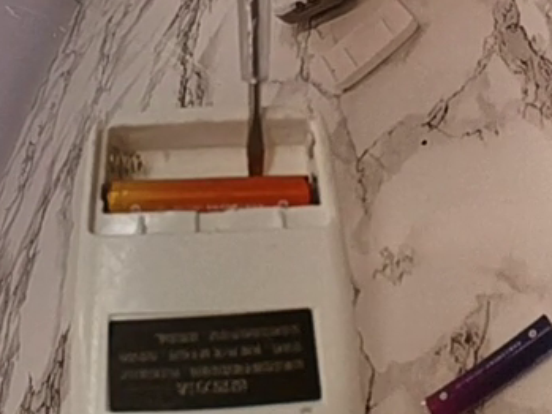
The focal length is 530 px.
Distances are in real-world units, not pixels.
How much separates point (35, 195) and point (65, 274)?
16.2cm

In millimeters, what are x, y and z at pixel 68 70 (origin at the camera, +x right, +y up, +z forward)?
(-256, 171, 616)

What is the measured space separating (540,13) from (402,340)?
5.30 inches

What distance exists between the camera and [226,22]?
0.362m

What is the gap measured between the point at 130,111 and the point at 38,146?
21.4 centimetres

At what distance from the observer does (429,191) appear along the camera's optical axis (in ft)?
0.623

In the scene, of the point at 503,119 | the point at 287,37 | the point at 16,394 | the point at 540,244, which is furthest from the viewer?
the point at 16,394

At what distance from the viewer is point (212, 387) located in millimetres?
88

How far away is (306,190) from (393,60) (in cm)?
14.3

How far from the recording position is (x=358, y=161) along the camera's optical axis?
0.723ft

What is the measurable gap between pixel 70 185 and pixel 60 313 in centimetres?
13.3

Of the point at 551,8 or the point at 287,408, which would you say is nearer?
the point at 287,408

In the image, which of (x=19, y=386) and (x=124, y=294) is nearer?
(x=124, y=294)

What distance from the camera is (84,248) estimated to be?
10.0 centimetres

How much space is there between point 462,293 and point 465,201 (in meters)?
0.033

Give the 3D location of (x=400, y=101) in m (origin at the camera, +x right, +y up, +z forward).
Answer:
(0.053, 0.044, 0.218)

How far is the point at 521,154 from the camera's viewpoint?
0.556ft

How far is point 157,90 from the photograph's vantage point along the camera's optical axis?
1.281ft

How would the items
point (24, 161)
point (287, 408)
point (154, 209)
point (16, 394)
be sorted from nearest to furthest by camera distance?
point (287, 408)
point (154, 209)
point (16, 394)
point (24, 161)

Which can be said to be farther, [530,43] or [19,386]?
[19,386]

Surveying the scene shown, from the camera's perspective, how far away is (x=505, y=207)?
0.166 m

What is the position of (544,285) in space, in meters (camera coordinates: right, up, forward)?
(0.081, -0.023, 0.146)

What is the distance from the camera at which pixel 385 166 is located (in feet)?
0.686
